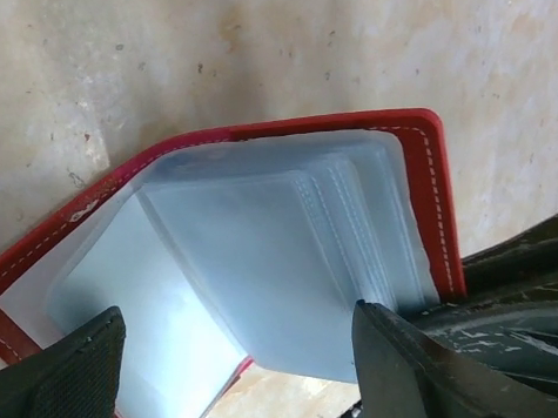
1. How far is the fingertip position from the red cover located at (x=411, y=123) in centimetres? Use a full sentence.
From the end effector fingertips to the red cover located at (x=411, y=123) it is 7 centimetres.
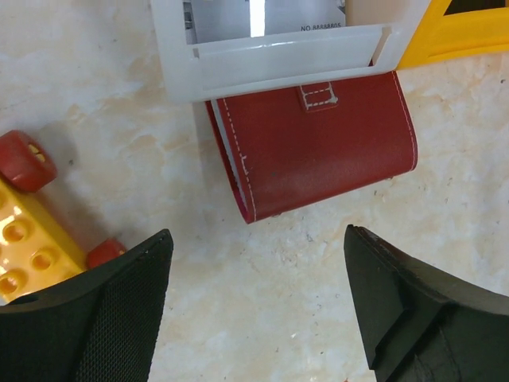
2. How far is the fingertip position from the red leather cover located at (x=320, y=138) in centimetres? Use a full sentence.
From the end effector fingertips to the red leather cover located at (x=320, y=138) it is 6 centimetres.
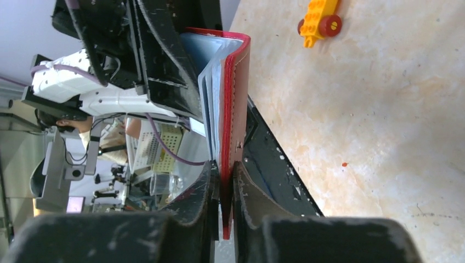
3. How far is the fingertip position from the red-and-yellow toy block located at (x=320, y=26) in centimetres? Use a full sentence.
From the end effector fingertips to the red-and-yellow toy block located at (x=320, y=26) it is 26 centimetres.
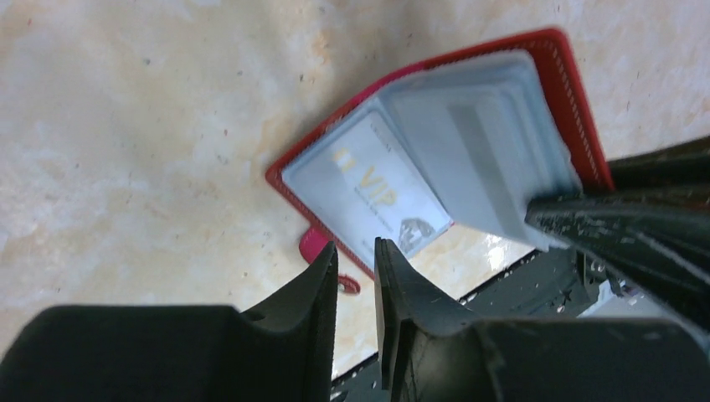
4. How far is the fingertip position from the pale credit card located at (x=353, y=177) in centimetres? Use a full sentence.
From the end effector fingertips to the pale credit card located at (x=353, y=177) it is 5 centimetres.
